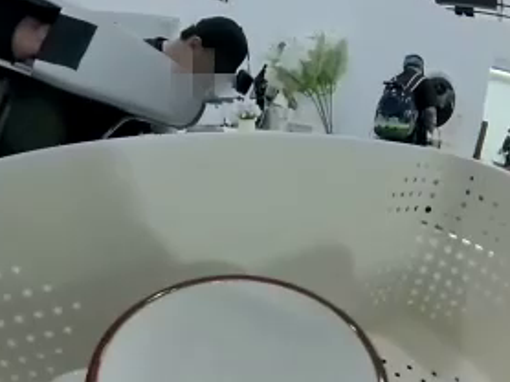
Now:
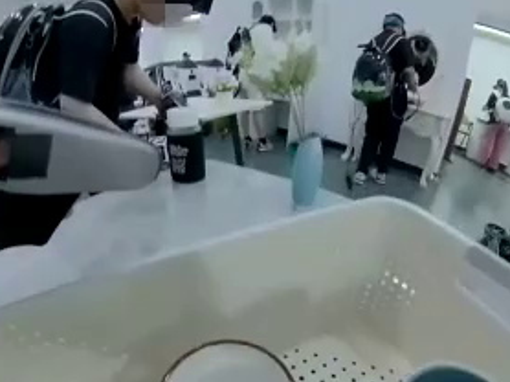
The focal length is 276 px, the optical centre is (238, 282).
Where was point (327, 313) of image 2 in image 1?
[372, 301]
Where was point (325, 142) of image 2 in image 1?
hidden
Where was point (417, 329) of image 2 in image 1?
[490, 320]
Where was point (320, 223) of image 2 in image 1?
[373, 153]
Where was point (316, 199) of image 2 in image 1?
hidden
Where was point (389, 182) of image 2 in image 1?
hidden
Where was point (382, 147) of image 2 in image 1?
hidden
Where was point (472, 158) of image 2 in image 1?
hidden
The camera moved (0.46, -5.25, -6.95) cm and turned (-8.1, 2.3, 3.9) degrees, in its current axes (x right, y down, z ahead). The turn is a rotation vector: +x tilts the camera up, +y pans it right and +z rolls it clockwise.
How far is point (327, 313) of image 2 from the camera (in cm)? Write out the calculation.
In image 1: (372, 301)
Lens distortion: too large to triangulate
Estimated depth ~ 27.8 cm
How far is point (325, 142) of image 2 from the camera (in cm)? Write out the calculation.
In image 1: hidden, so can't triangulate
Estimated depth ~ 326.1 cm
